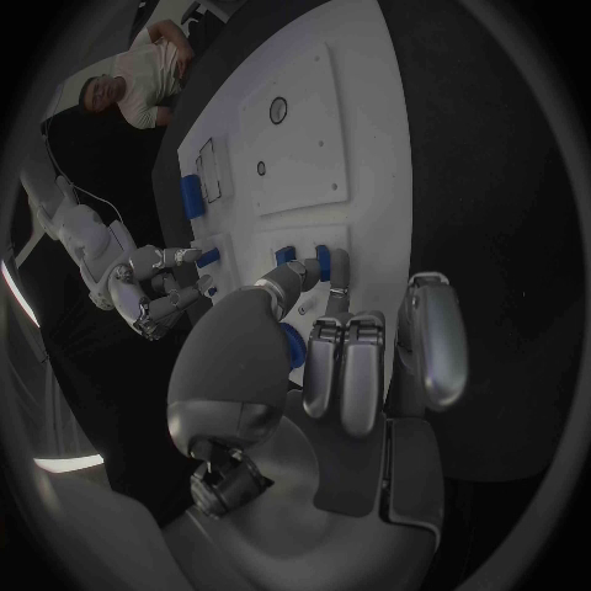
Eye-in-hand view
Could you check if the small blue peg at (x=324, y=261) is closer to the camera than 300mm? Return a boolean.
True
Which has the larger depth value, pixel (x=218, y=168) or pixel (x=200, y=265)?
pixel (x=200, y=265)
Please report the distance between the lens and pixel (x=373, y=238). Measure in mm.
124
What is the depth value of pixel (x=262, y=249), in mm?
189
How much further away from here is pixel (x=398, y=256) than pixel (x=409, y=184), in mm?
25
